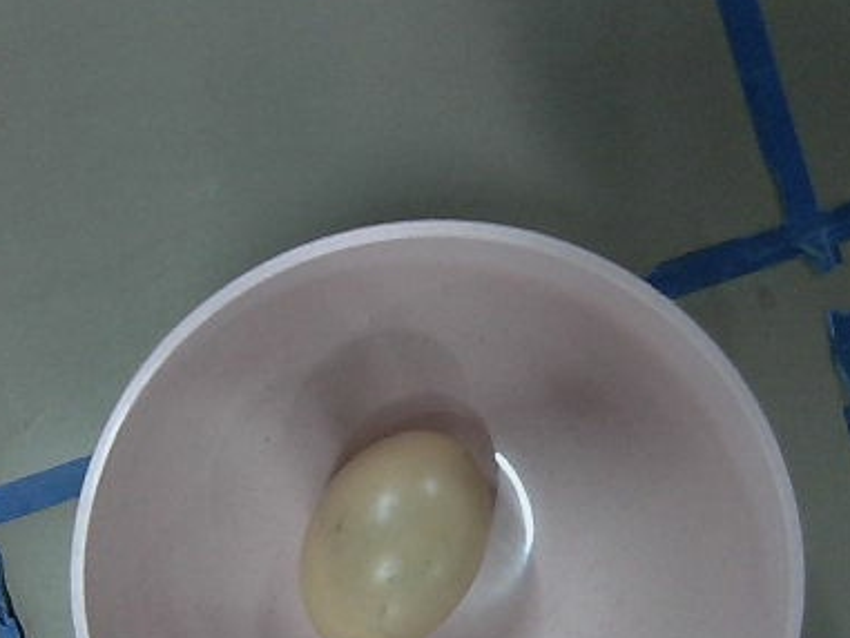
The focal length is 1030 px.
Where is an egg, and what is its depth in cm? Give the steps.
Location: (393, 547)
Opposite edges: (317, 504), (472, 582)
Span in pixels = sqrt((472 - 317)^2 + (582 - 504)^2) = 174 px
Actual span: about 4.1 cm
Depth = focal length * actual span / span in pixels = 1030 * 4.1 / 174 = 24.3 cm
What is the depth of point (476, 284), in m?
0.219
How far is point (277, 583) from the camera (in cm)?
26.8
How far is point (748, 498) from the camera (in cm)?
21.2
